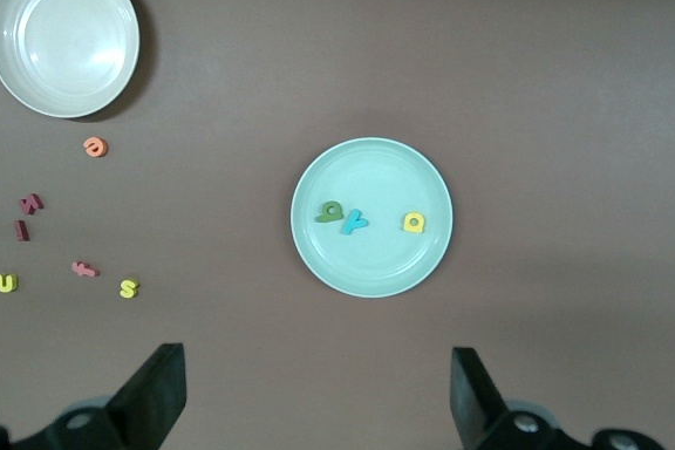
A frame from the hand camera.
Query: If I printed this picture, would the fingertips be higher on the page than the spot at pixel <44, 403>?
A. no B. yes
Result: B
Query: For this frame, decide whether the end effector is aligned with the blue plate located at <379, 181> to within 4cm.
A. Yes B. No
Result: B
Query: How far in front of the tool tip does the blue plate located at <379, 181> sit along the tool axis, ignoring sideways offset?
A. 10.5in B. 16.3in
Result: B
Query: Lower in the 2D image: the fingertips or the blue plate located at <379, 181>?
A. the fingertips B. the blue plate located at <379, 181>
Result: A
